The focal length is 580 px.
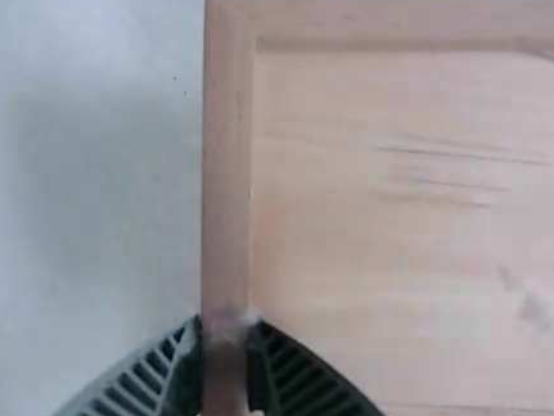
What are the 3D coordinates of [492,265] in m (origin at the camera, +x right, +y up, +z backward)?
(0.052, -0.014, -0.147)

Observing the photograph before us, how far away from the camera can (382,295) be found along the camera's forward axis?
146 millimetres

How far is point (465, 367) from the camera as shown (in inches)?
5.86

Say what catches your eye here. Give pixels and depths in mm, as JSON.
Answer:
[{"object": "wooden tray", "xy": [226, 159], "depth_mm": 126}]

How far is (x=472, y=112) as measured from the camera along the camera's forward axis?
142 millimetres

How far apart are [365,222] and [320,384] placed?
51 mm

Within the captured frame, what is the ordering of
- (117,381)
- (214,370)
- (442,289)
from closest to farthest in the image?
1. (117,381)
2. (214,370)
3. (442,289)

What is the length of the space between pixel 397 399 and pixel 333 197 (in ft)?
0.174

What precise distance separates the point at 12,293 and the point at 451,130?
0.119 meters

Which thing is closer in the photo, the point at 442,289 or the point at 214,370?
the point at 214,370

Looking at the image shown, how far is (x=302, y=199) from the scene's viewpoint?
0.475 feet

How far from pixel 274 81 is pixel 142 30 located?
1.82 inches

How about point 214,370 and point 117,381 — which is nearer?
point 117,381

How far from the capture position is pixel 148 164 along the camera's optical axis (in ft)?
0.519

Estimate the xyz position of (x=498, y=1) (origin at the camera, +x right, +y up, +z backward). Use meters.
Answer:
(0.043, 0.040, -0.121)

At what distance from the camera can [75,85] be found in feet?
0.516

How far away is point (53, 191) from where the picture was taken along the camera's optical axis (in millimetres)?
154

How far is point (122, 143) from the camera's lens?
0.517 ft
